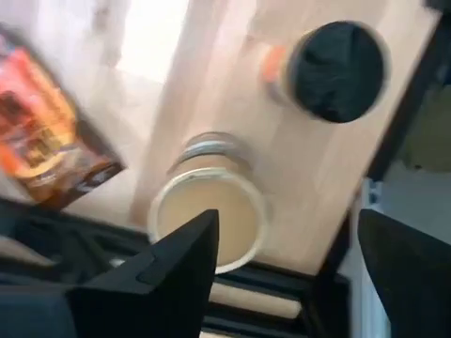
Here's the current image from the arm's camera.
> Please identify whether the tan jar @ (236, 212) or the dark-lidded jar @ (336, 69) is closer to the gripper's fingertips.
the tan jar
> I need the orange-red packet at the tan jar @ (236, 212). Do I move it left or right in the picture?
right
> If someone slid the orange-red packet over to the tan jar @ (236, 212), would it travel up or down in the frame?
down
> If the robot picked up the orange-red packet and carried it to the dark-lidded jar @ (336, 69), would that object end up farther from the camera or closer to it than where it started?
closer
